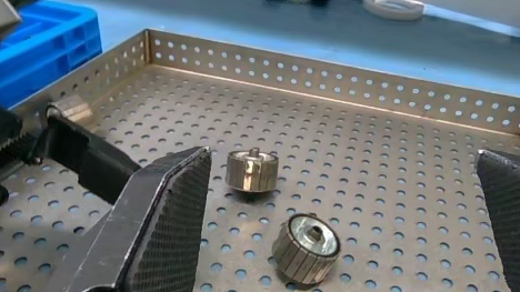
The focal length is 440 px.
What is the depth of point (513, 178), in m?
0.087
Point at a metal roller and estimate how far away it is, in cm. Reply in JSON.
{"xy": [306, 247], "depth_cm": 23.7}
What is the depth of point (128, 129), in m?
0.365
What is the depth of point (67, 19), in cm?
42.8
